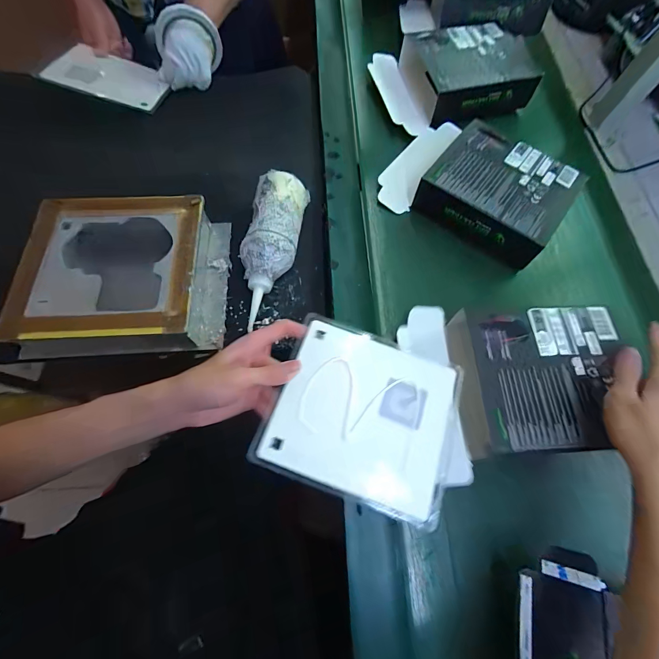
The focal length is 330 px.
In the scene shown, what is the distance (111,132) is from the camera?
0.554m

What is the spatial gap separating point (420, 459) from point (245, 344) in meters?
0.195

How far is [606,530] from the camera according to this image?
13.31 inches

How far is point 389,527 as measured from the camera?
33.9cm

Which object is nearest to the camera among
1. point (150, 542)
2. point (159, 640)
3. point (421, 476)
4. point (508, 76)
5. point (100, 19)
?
point (421, 476)

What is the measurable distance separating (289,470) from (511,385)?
240 millimetres

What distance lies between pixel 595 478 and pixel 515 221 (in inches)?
12.39

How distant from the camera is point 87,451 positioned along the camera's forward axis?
1.028 feet

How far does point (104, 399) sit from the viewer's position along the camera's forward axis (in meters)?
0.311

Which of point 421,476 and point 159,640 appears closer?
point 421,476

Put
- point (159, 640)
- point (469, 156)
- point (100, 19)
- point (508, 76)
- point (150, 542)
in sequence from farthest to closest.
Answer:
point (100, 19)
point (508, 76)
point (469, 156)
point (150, 542)
point (159, 640)

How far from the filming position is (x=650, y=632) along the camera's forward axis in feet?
0.729

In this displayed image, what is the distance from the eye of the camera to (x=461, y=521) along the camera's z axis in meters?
0.391

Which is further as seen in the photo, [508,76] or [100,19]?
[100,19]

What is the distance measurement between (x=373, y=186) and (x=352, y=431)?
37.2 centimetres

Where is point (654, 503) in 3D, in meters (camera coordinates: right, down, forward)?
(0.245, 0.131, 0.247)

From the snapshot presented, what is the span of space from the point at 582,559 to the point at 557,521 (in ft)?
0.246

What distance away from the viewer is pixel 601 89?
564mm

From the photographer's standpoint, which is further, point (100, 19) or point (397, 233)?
point (100, 19)

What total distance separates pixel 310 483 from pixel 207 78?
0.694m

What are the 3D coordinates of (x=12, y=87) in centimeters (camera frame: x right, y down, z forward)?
(-48.1, -36.6, 49.7)

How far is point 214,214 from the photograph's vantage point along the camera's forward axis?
549 millimetres

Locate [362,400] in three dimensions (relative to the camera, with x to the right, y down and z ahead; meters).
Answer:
(0.032, 0.069, 0.318)
